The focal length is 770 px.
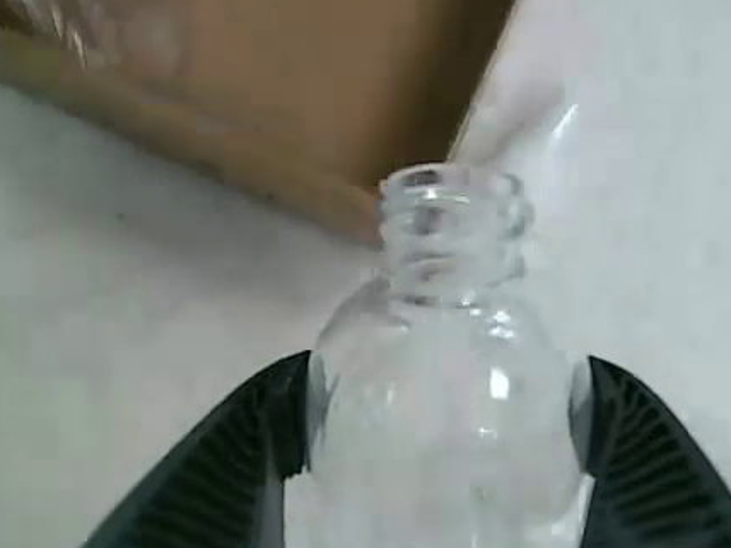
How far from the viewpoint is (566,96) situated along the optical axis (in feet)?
0.822

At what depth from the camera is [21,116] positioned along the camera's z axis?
0.866 ft

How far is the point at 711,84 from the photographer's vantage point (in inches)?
9.88

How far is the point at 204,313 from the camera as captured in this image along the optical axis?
0.246 metres

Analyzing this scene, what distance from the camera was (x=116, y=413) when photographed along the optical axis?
243mm

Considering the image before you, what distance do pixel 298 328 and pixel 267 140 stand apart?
0.204 feet

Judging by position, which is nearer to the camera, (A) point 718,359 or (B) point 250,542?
(B) point 250,542

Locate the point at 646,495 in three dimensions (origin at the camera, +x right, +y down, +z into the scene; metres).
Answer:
(0.035, 0.028, 0.095)

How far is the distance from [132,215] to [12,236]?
0.038 metres

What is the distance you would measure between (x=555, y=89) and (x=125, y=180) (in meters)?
0.144

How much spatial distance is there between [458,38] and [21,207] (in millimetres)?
153

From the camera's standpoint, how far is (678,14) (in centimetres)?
25.4

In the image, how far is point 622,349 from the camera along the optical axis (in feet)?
0.781

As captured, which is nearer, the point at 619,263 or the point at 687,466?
the point at 687,466

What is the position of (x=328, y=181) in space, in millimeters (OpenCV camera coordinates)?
(-9, -23, 196)

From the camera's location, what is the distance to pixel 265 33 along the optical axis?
0.851 ft
